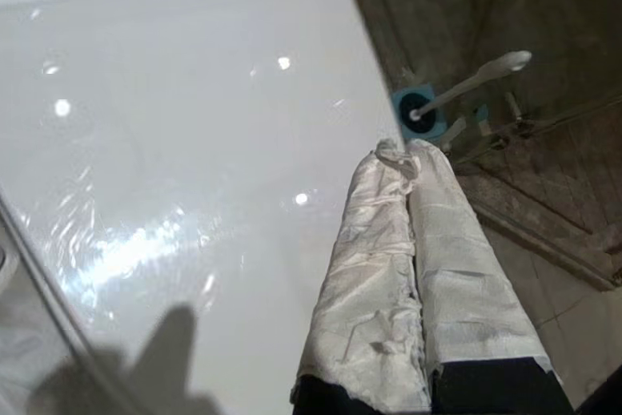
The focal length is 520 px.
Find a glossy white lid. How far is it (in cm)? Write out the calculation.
Pixel: (174, 113)
Edges: (41, 267), (397, 132)
Span in pixels = √((397 − 41)² + (267 − 132)²) = 381 px
Real span ≈ 35.0 cm
Distance = focal length × real span ÷ span in pixels = 520 × 35.0 ÷ 381 = 47.8 cm
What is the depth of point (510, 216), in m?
1.073
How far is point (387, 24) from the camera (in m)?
1.071
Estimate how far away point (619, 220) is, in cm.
124.6
